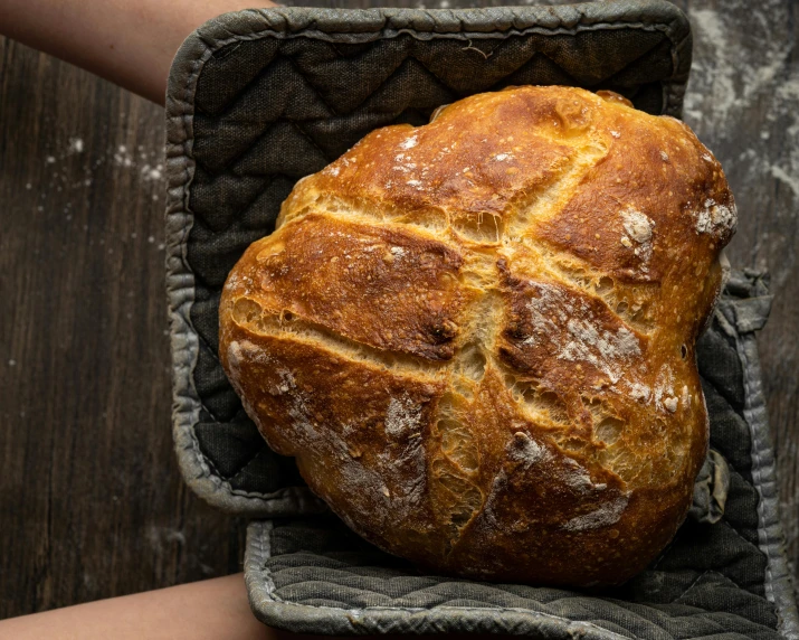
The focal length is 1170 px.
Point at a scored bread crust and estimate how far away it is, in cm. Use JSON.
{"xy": [493, 332], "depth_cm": 51.0}
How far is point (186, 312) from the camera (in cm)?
59.4
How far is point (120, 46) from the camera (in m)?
0.617
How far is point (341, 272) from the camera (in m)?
0.522
